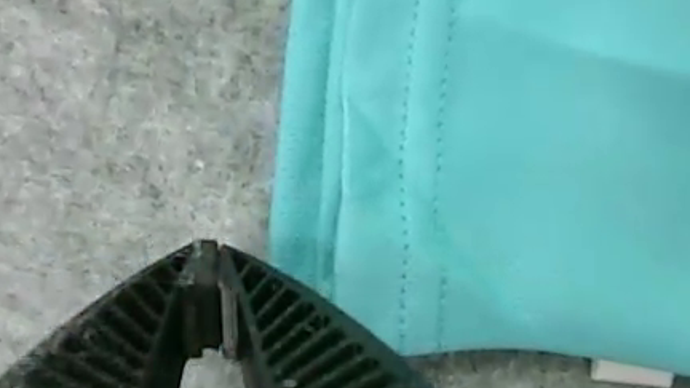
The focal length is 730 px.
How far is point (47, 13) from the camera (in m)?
0.138
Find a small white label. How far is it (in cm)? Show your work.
Pixel: (628, 372)
Opposite edges: (592, 369), (673, 378)
Span in the image = sqrt((673 - 592)^2 + (378 - 369)^2) = 81 px
Physical span ≈ 1.4 cm
Depth = focal length * physical span / span in the image = 730 * 1.4 / 81 = 12.6 cm
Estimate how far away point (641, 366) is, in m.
0.131
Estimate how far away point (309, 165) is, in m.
0.129
